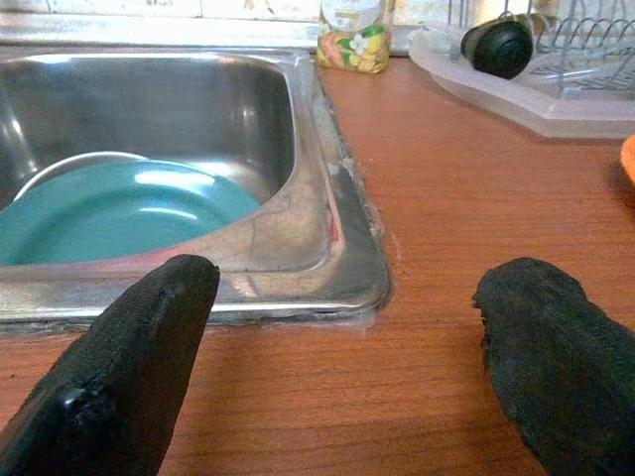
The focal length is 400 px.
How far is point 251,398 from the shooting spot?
0.383ft

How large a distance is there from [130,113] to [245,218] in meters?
0.369

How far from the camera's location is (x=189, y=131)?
0.488 meters

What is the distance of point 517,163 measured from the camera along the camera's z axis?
0.251 metres

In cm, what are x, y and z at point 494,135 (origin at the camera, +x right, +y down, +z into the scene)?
(13.0, -7.3, 29.0)

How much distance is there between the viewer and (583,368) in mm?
65

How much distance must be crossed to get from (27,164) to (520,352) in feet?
1.766

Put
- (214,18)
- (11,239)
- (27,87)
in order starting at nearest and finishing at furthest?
(11,239) → (27,87) → (214,18)

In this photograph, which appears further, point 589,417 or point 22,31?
point 22,31

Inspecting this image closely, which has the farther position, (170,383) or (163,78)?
(163,78)

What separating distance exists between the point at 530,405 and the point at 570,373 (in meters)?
0.015

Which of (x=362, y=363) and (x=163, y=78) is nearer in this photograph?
(x=362, y=363)

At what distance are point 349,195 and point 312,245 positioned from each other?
0.045 m

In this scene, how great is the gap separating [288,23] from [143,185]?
11.43 inches

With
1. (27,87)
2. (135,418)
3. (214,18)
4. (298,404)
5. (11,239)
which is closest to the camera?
(135,418)

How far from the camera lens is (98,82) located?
0.455 meters

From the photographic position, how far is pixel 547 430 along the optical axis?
2.93 inches

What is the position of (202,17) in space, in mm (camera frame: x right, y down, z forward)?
(-146, -279, 510)

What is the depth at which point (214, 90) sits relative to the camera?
0.465 metres

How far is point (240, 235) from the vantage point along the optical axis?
17.5 cm

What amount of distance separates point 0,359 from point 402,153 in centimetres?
22.5

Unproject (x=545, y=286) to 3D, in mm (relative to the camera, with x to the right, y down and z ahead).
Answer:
(47, 11, 81)

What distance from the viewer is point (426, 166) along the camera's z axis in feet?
0.799
